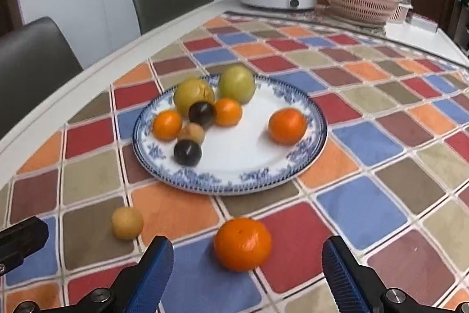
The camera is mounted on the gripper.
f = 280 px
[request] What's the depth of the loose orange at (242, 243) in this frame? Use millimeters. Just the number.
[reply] 177
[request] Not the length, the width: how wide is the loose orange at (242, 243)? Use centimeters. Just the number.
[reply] 4.0
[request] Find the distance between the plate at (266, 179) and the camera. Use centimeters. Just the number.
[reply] 24.1
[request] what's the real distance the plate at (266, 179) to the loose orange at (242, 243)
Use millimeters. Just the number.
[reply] 77
